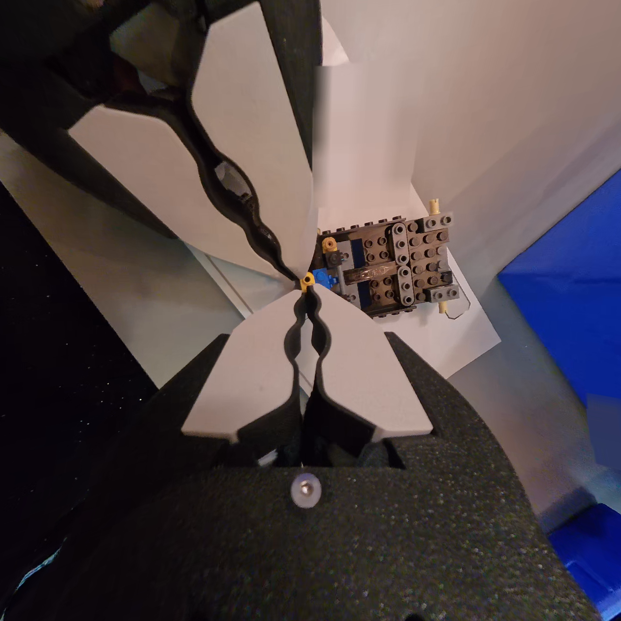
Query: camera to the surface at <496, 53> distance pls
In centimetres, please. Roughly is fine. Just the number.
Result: 15
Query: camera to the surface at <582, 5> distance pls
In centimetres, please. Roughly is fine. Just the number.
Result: 15
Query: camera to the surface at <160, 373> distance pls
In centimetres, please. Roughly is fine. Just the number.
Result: 16
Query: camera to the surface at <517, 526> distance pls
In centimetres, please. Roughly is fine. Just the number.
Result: 5
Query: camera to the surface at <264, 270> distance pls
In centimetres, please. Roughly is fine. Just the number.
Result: 12
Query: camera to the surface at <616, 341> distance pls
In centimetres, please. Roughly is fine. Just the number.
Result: 12
